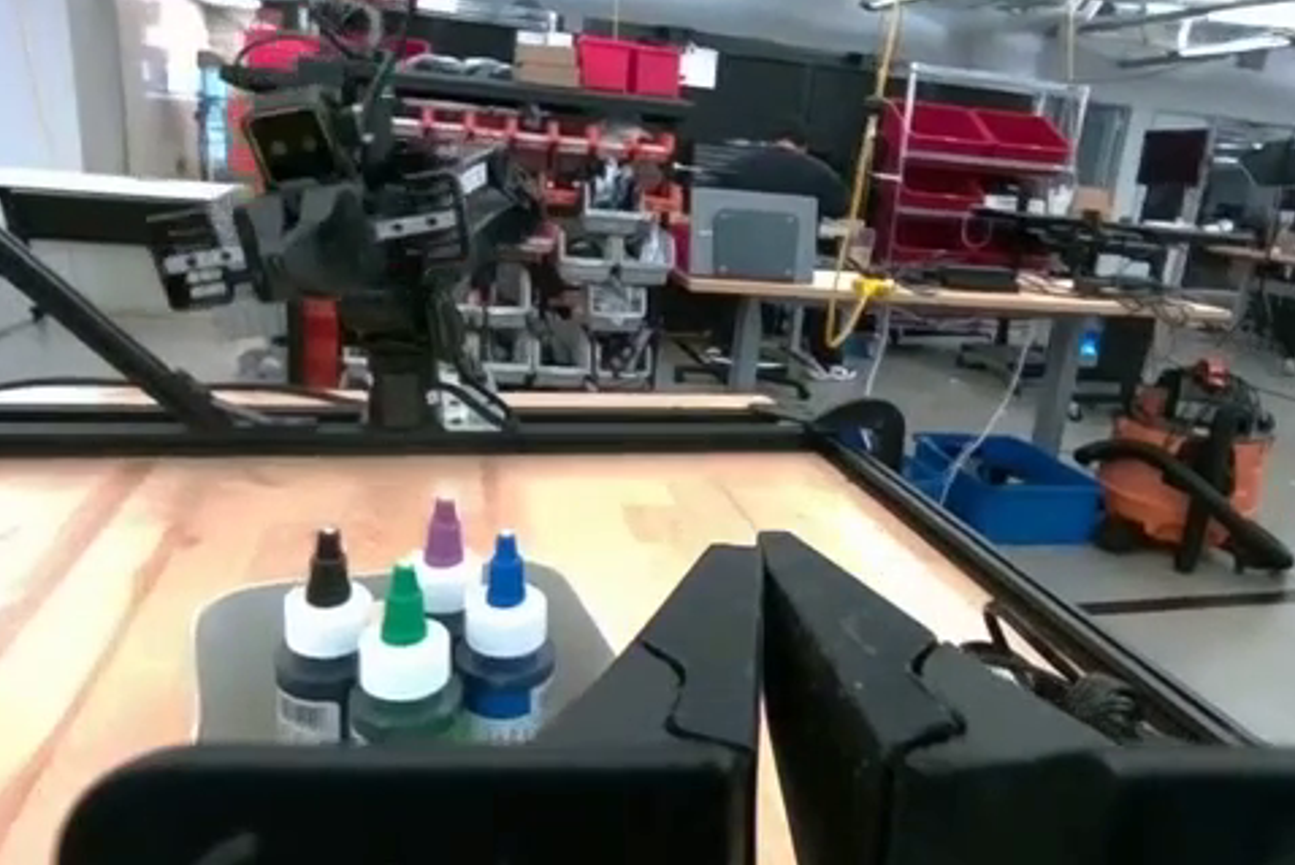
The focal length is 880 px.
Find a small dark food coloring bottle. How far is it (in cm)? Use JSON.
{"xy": [405, 703], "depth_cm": 26.7}
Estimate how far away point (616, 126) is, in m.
2.225
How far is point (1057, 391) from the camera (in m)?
3.029
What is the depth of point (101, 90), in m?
4.179
